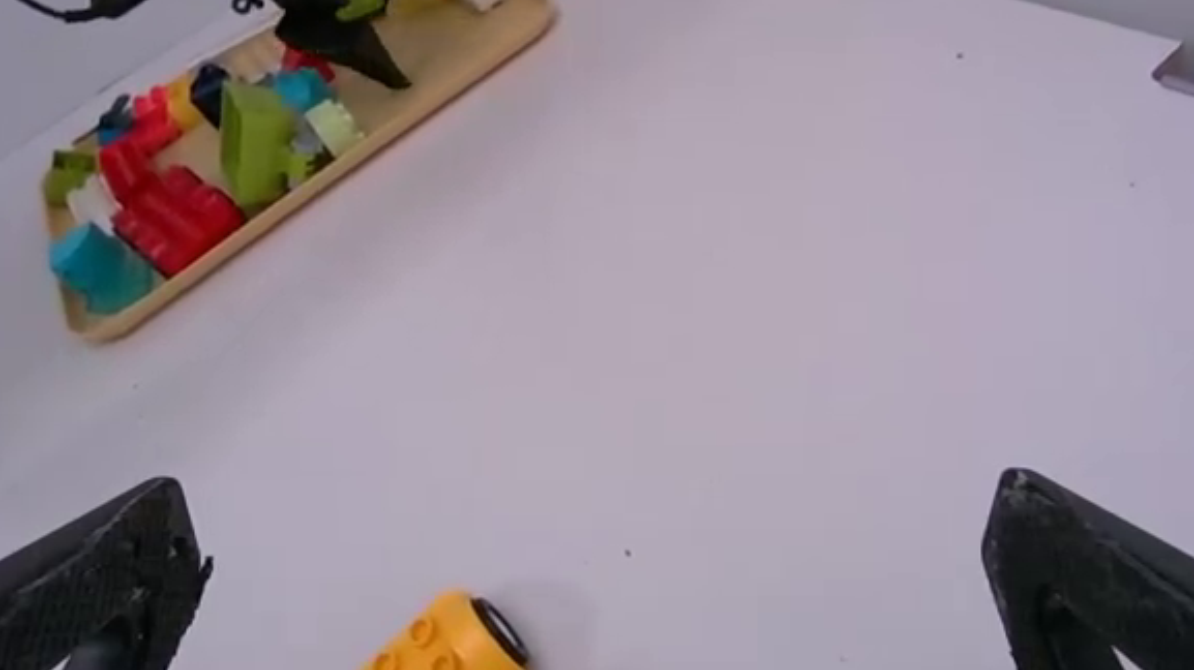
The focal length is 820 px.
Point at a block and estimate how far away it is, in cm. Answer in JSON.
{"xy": [94, 265], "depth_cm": 50.2}
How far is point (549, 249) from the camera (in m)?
0.415
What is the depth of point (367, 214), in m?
0.488
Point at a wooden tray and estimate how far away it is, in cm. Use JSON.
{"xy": [448, 48], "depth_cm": 58.6}
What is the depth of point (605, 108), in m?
0.481
